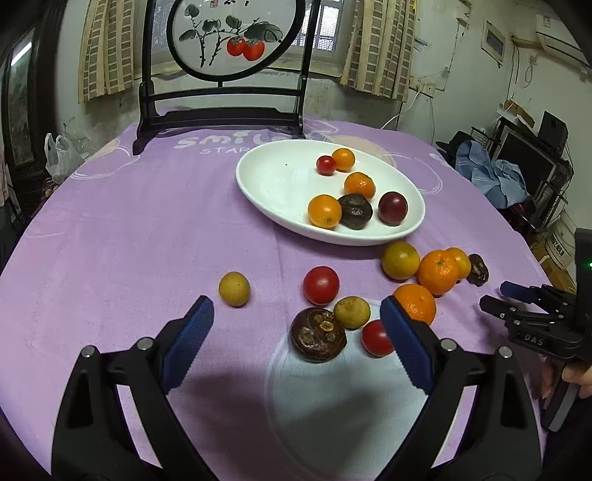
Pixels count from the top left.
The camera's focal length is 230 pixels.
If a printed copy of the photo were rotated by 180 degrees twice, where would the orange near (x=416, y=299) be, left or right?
Right
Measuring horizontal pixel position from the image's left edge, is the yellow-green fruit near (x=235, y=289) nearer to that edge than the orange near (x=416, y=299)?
Yes
